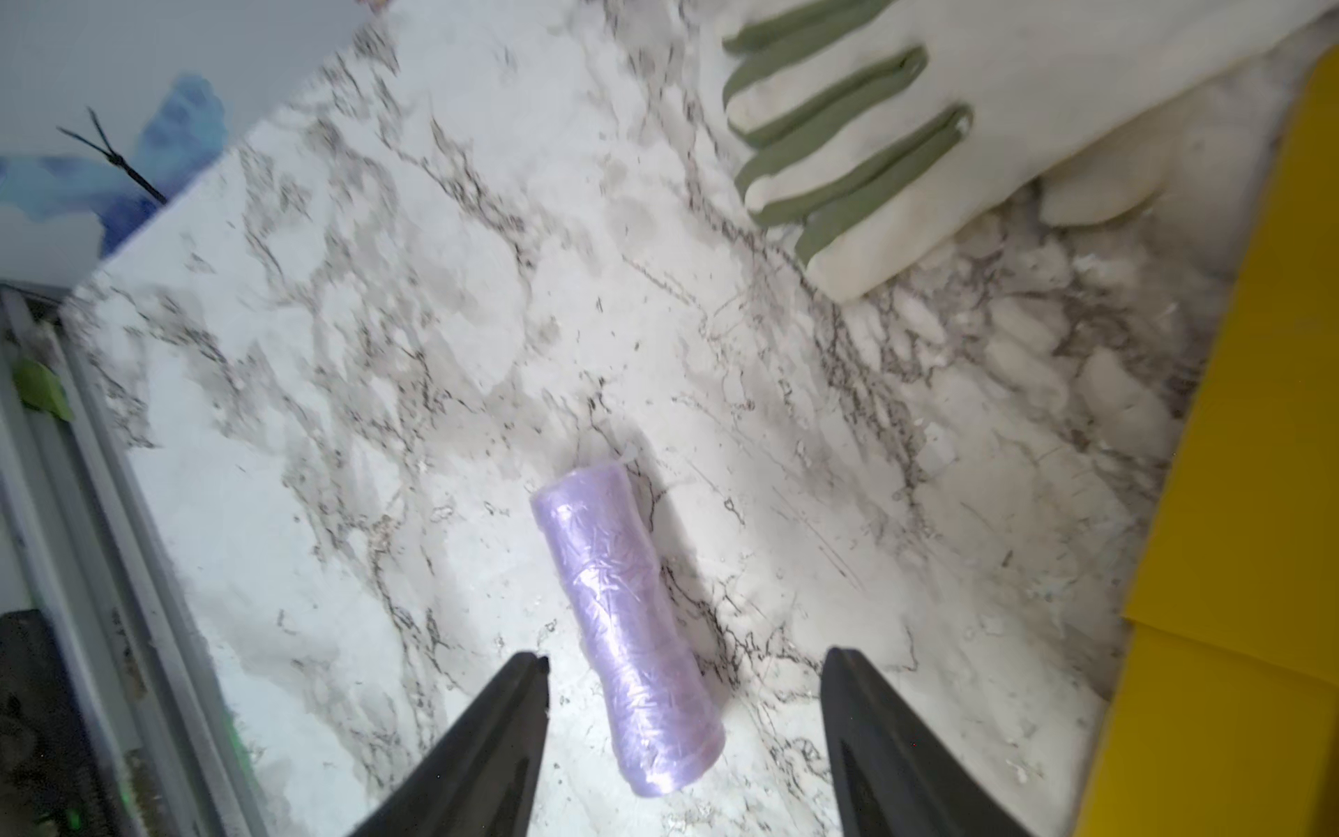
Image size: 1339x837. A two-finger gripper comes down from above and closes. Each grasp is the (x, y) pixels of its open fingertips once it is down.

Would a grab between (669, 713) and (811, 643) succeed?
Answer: No

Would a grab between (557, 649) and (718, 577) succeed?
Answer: Yes

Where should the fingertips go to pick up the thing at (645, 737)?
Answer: [[569, 638], [701, 573]]

